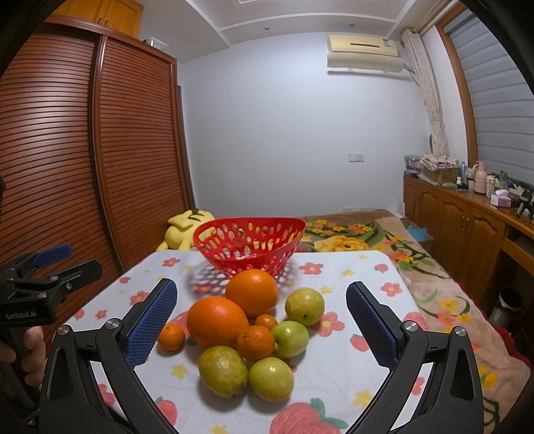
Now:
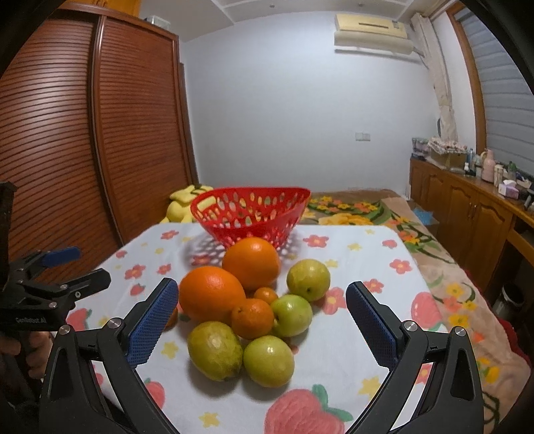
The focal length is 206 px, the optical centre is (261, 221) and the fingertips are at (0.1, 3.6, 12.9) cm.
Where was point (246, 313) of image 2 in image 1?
[249, 338]
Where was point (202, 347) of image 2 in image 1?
[211, 368]
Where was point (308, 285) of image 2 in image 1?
[304, 312]
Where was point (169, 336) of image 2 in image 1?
[177, 359]
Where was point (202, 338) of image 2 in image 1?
[211, 361]
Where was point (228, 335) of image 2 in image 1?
[234, 358]
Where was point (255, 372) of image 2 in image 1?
[259, 389]
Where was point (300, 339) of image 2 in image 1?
[298, 359]
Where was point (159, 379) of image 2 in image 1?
[170, 397]
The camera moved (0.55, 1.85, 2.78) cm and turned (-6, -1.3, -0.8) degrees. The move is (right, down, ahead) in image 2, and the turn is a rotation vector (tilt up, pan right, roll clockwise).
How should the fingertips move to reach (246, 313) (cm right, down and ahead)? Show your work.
Same point in image 1: (249, 338)
Lens distortion: too large to triangulate
Estimated depth: about 18.7 cm
Right of the camera: about -1.5 cm
Down from the camera: about 9.0 cm
Offset = (right, down, depth) - fingertips = (-1.5, 9.0, 18.7) - (0.1, 3.6, 12.9) = (-1.6, 5.4, 5.8) cm
If I closed now, would that point be between the fingertips? no
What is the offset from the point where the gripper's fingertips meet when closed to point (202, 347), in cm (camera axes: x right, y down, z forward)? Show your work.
Same point in image 1: (211, 368)
Lens distortion: too large to triangulate
Estimated depth: about 16.2 cm
Right of the camera: about -5.6 cm
Down from the camera: about 11.9 cm
Offset = (right, down, depth) - fingertips = (-5.6, 11.9, 16.2) - (0.1, 3.6, 12.9) = (-5.7, 8.3, 3.3) cm
If I closed now, would that point be between the fingertips? no
